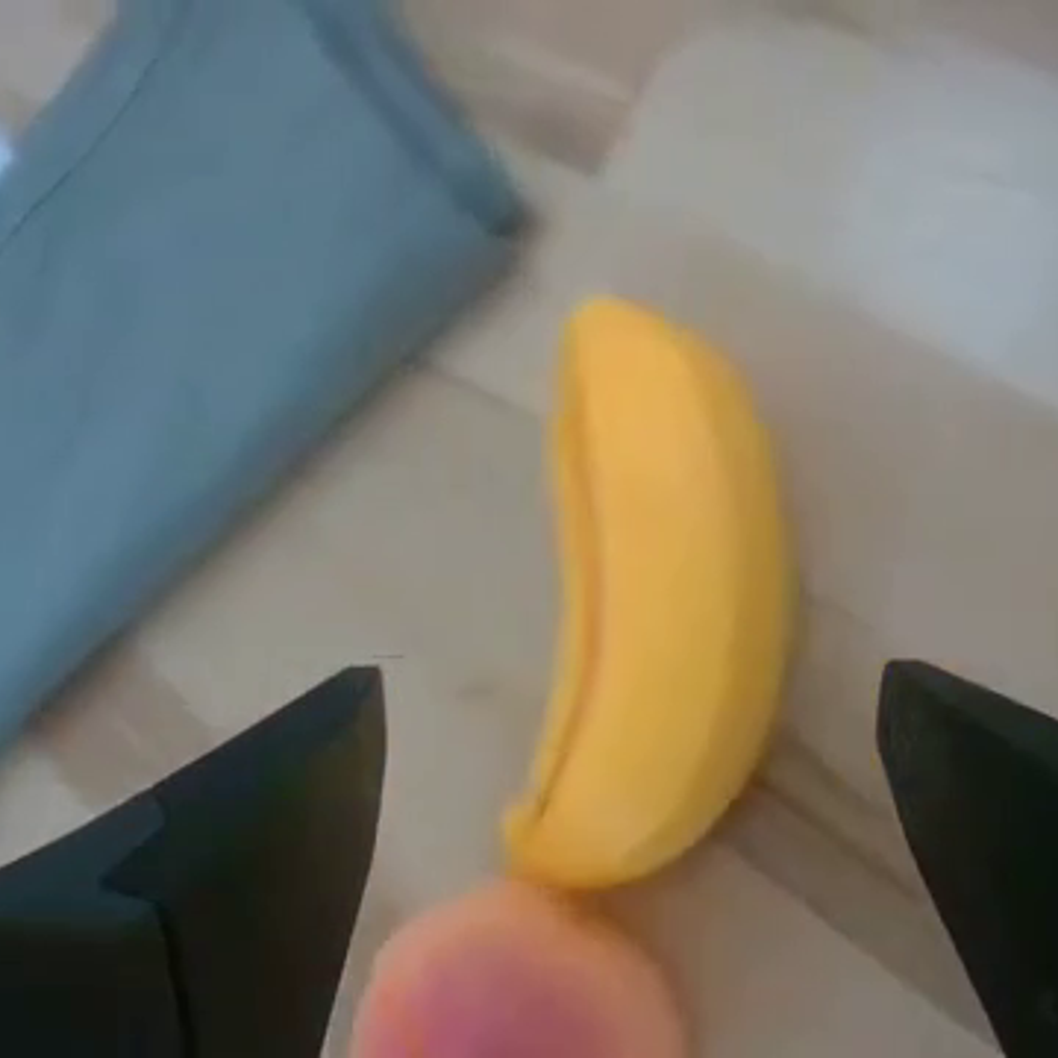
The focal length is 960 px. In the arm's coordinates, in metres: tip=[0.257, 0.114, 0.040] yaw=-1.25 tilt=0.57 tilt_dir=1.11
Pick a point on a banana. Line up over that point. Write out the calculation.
Banana: at (668, 501)
Where the gripper would land: (703, 673)
Offset right in the picture: about -0.004 m
Offset up in the picture: about 0.025 m
Picture right, in the arm's axes = (cos(yaw), sin(yaw)) = (cos(-1.25), sin(-1.25)) = (0.315, -0.949)
Picture up, in the arm's axes = (-sin(yaw), cos(yaw)) = (0.949, 0.315)
Move = offset right * picture right + offset up * picture up = -0.004 * (0.315, -0.949) + 0.025 * (0.949, 0.315) = (0.022, 0.012) m
New position = tip + move = (0.257, 0.114) + (0.022, 0.012) = (0.279, 0.126) m
Length of the move = sqrt(0.022^2 + 0.012^2) = 0.025 m
Lined up before moving (within 0.02 m)? 0.025 >= 0.02, so no
